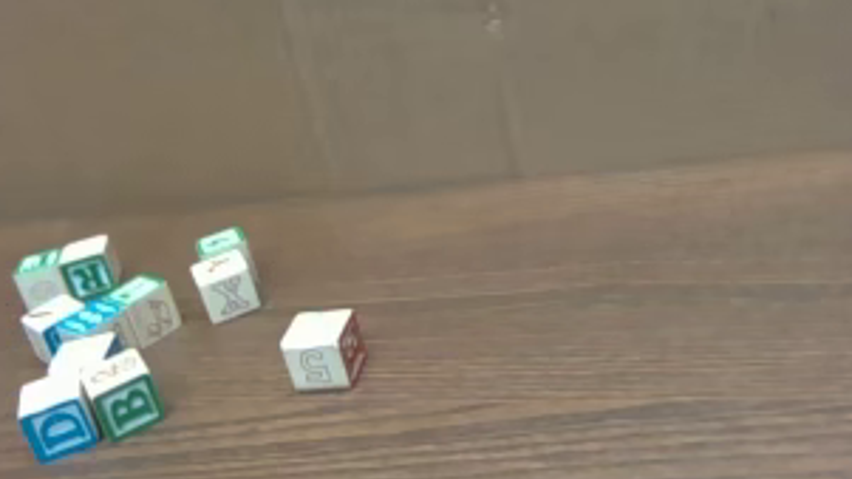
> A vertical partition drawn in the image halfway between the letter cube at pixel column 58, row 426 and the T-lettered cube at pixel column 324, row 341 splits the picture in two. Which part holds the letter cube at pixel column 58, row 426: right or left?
left
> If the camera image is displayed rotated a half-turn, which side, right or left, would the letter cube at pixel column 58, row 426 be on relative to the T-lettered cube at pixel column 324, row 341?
right
